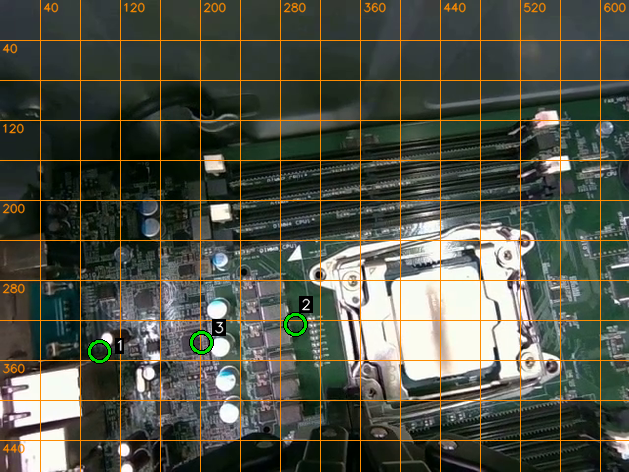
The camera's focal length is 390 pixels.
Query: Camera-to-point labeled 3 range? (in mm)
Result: ~164 millimetres
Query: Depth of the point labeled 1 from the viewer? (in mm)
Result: ~160 millimetres
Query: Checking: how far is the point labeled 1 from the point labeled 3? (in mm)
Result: ~42 millimetres
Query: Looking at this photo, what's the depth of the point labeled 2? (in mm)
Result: ~166 millimetres
